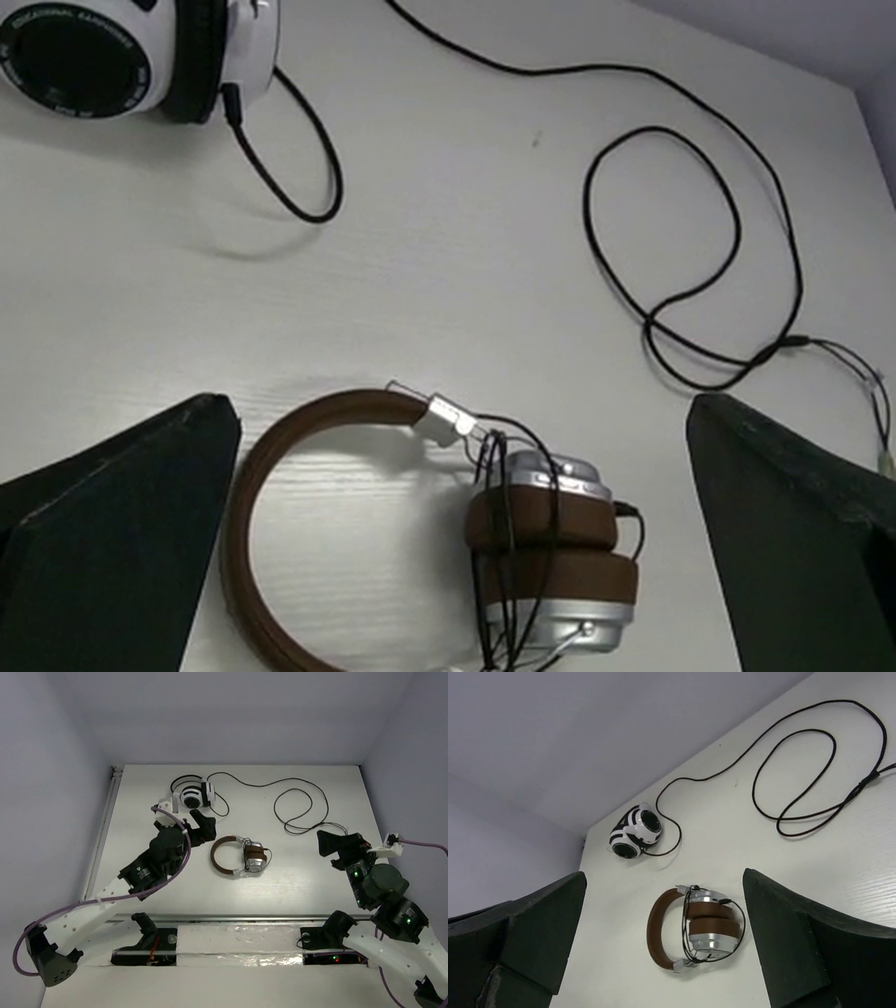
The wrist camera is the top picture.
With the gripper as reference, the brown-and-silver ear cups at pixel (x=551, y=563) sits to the right.
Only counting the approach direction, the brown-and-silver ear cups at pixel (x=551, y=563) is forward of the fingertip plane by 3 in.
